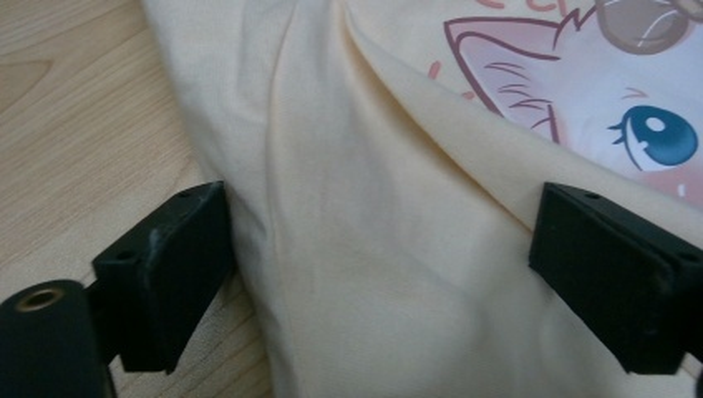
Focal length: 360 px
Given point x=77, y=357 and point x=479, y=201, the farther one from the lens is point x=479, y=201.
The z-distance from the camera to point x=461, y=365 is 82 millimetres.
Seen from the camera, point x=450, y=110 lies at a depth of 103 millimetres.
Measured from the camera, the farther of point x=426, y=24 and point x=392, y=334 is point x=426, y=24.
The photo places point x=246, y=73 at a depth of 108 millimetres.
